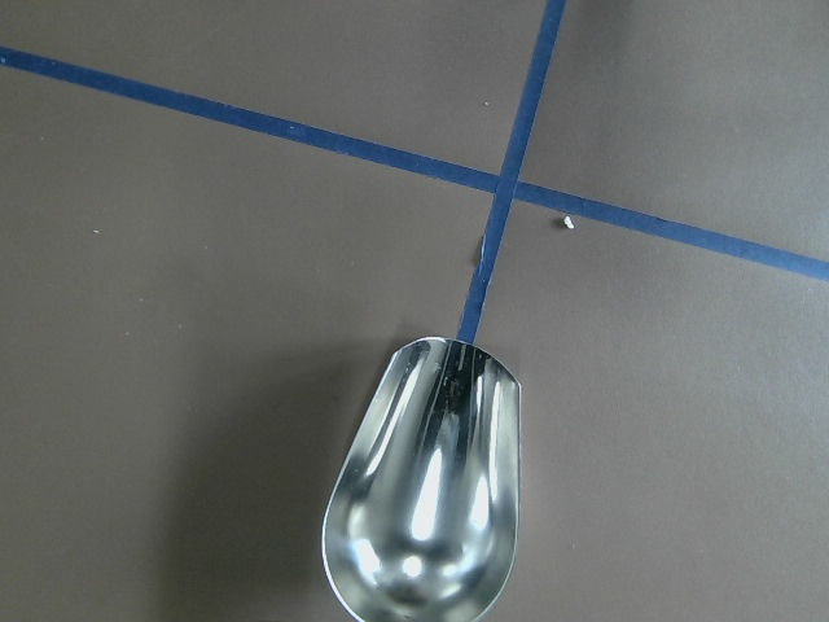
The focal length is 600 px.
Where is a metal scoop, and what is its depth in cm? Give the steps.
Location: (421, 515)
Opposite edges: (337, 480), (518, 480)
Apparent size = 518 - 337 = 181 px
Physical size ~ 9.8 cm
Depth = focal length * physical size / apparent size = 600 * 9.8 / 181 = 32.5 cm
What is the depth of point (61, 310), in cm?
33.5
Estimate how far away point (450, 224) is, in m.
0.336
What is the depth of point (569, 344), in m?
0.338
